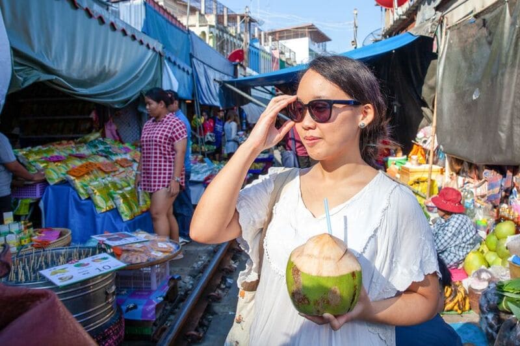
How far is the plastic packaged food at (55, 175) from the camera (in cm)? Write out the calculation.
Endpoints: (51, 162), (57, 183)
Actual size ≈ 28.1 cm
Size in pixels = √((57 - 51)² + (183 - 162)²) = 22 px
Focal length ≈ 390 px
Distance from the camera = focal length × actual size / size in pixels = 390 × 28.1 / 22 = 498.1 cm
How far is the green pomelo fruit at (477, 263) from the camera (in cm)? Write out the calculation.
Endpoints: (462, 267), (484, 256)
Actual size ≈ 27.7 cm
Size in pixels = √((484 - 462)² + (267 - 256)²) = 25 px
Distance from the camera = focal length × actual size / size in pixels = 390 × 27.7 / 25 = 432.1 cm
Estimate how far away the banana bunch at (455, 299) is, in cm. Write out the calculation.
Endpoints: (458, 281), (458, 314)
Actual size ≈ 34.3 cm
Size in pixels = 314 - 281 = 33 px
Distance from the camera = focal length × actual size / size in pixels = 390 × 34.3 / 33 = 405.4 cm
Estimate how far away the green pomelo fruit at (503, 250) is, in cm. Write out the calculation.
Endpoints: (499, 239), (504, 259)
Actual size ≈ 22.7 cm
Size in pixels = √((504 - 499)² + (259 - 239)²) = 21 px
Distance from the camera = focal length × actual size / size in pixels = 390 × 22.7 / 21 = 421.6 cm
